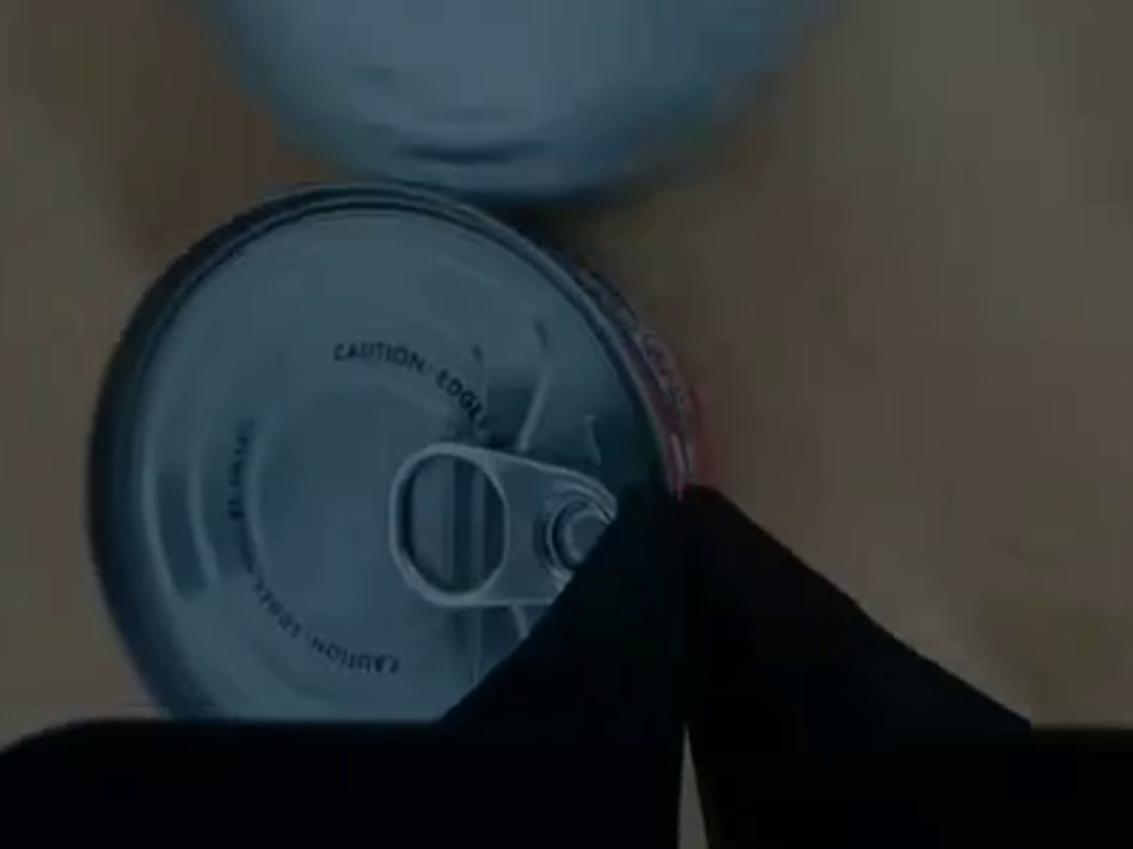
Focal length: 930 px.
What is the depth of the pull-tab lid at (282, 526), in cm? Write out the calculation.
True size ≈ 8.3 cm
Opposite edges: (149, 680), (529, 244)
Size in pixels = √((529 − 149)² + (680 − 244)²) = 578 px
Depth = focal length × true size ÷ size in pixels = 930 × 8.3 ÷ 578 = 13.4 cm
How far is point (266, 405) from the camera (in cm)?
12.9
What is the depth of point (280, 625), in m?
0.13
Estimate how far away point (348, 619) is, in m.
0.13
